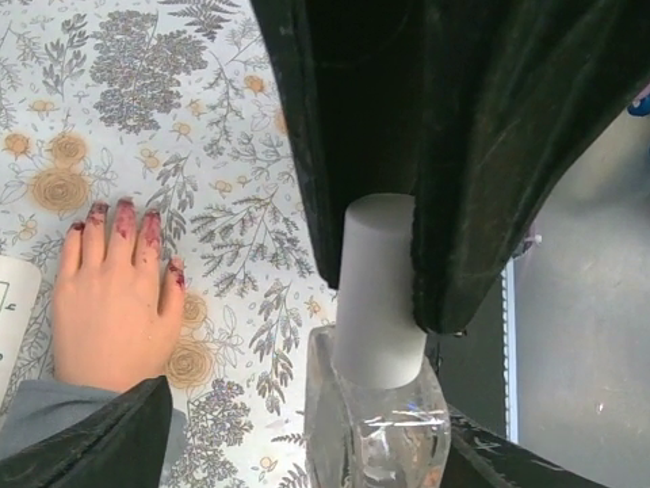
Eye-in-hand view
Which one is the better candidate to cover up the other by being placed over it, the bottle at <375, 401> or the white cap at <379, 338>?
the bottle
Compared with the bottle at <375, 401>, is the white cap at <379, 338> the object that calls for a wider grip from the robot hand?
no
